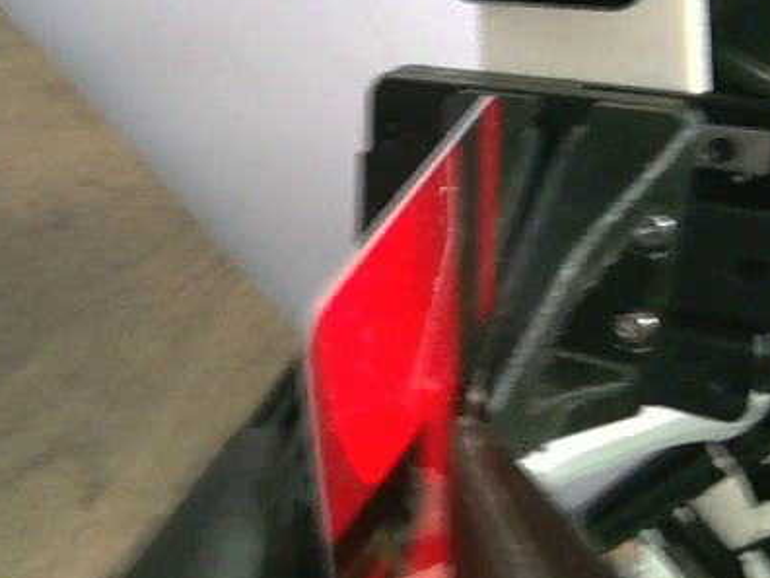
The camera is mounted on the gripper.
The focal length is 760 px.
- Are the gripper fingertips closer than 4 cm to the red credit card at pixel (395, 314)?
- Yes.
